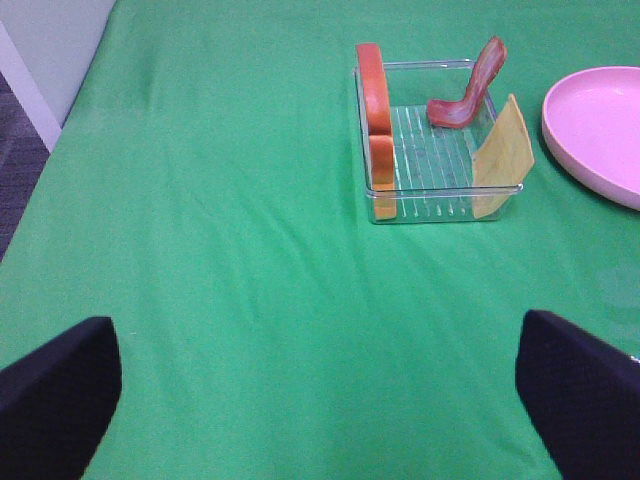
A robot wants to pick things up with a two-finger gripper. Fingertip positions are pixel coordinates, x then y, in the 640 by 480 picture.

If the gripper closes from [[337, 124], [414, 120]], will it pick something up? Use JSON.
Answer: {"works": true}

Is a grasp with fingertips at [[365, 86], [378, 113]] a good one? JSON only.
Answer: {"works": false, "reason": "too_narrow"}

